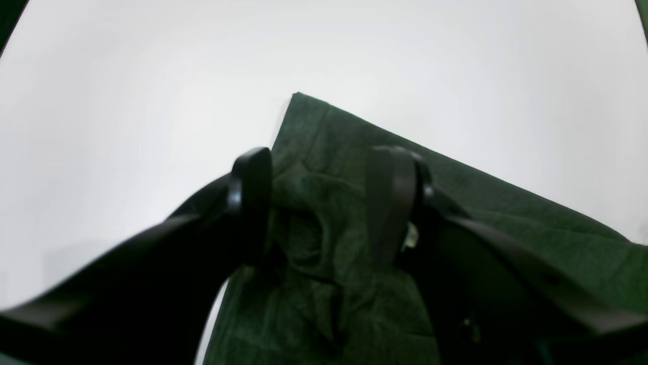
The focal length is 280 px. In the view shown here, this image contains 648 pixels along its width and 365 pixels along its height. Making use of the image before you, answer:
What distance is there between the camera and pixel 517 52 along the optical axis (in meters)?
0.22

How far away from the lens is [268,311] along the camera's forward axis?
0.485 feet

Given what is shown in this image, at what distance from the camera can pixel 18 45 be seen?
0.14 metres

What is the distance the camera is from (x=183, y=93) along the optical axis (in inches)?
6.28

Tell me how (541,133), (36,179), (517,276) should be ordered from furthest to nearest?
(541,133) > (36,179) > (517,276)

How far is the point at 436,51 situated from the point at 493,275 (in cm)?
18.7

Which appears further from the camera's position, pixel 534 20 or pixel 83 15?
pixel 534 20

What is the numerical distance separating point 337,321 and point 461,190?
115mm

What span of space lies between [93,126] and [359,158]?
148mm

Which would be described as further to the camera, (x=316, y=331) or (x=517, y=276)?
(x=316, y=331)

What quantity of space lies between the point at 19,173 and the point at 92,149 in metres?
0.04

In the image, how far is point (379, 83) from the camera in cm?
18.7

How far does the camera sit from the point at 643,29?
0.26 m

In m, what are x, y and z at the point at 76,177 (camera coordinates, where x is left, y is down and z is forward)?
(0.134, -0.004, 0.144)

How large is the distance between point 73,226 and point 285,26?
167mm

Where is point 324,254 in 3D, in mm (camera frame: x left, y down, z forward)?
(2, 36, 143)

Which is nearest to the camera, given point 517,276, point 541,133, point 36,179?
point 517,276

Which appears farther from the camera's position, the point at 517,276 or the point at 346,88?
the point at 346,88

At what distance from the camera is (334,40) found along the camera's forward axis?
184mm

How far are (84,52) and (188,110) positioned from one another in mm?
63

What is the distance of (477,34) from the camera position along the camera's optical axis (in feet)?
0.69

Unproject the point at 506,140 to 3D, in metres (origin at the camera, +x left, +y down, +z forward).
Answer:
(-0.133, -0.034, 0.206)

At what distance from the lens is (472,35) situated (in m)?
0.21
